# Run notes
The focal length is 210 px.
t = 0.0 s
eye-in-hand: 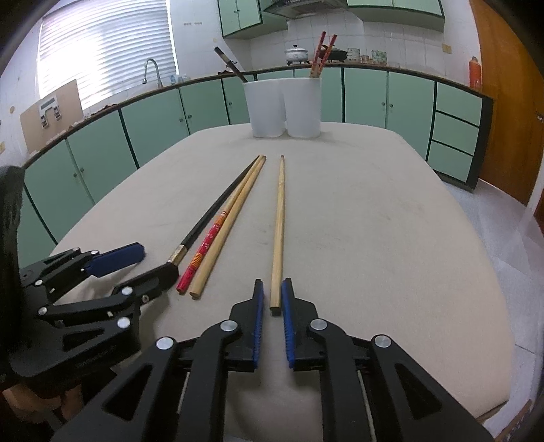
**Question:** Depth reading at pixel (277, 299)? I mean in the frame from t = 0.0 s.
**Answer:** 12.1 cm

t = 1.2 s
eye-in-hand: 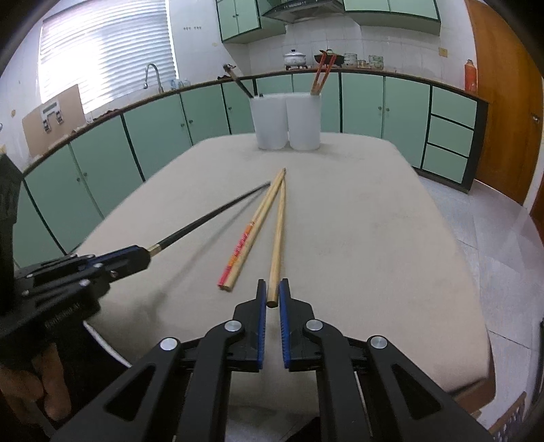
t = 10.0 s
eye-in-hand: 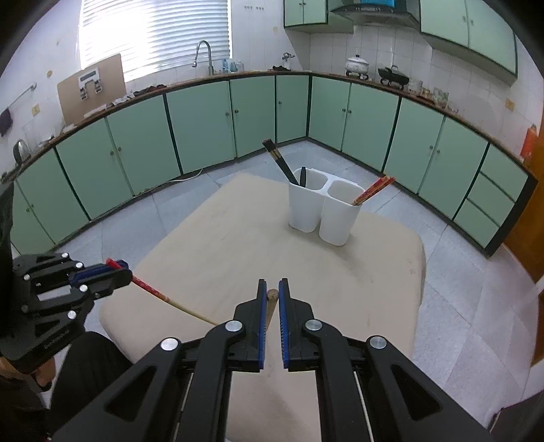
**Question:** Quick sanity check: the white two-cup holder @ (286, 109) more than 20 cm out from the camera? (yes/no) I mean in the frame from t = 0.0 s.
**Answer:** yes

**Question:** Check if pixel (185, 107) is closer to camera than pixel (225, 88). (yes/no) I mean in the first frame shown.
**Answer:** yes

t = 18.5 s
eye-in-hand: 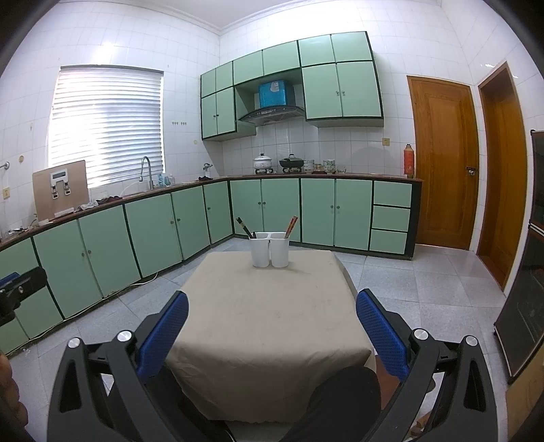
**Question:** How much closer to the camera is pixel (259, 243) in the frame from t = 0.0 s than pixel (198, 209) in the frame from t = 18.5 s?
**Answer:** 196.7 cm

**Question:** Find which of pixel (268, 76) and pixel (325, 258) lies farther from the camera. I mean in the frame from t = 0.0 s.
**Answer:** pixel (268, 76)

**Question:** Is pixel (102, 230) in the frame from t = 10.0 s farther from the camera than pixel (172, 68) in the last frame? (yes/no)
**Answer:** no

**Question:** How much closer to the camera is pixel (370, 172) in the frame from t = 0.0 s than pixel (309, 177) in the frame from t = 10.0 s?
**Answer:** 19.3 cm

